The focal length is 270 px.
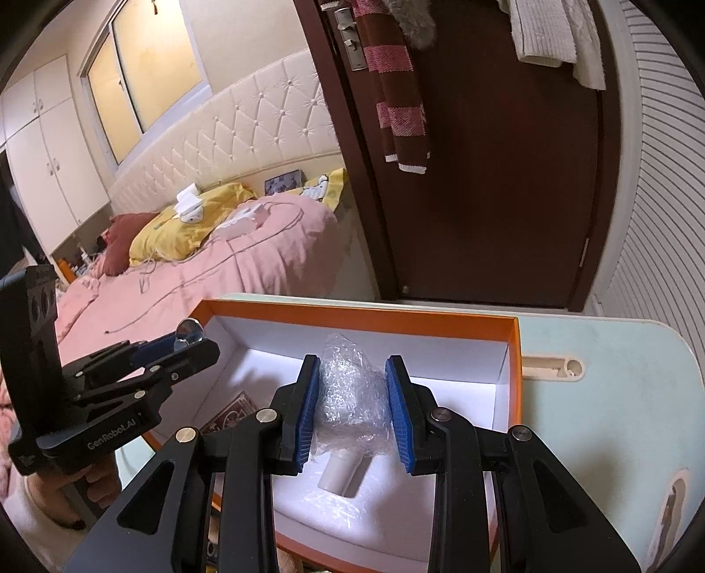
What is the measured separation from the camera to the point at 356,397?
0.336 feet

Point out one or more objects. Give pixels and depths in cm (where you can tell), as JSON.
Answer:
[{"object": "box", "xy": [361, 311], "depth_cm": 16.0}, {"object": "pale blue table", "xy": [608, 397]}, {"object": "white tube", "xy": [342, 476], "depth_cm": 14.0}]

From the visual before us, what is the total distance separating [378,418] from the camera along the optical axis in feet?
0.326

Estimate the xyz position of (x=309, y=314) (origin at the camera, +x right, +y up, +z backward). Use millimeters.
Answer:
(-27, -13, -180)

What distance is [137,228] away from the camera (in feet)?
3.300

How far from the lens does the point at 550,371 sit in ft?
0.498

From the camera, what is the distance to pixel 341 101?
0.597 m

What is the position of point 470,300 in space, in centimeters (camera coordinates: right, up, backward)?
(44.1, -2.1, -92.1)

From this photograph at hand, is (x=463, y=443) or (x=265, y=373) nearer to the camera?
(x=463, y=443)

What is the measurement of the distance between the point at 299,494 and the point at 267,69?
938 mm

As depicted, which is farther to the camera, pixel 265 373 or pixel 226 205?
pixel 226 205

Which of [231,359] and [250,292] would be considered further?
[250,292]

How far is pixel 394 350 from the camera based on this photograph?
17.2 cm

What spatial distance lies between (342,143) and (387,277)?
1.652 ft

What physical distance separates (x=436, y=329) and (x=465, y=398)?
62mm

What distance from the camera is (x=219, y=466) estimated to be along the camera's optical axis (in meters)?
0.062

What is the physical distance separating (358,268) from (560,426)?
2.605 ft

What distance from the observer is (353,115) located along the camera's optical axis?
621mm
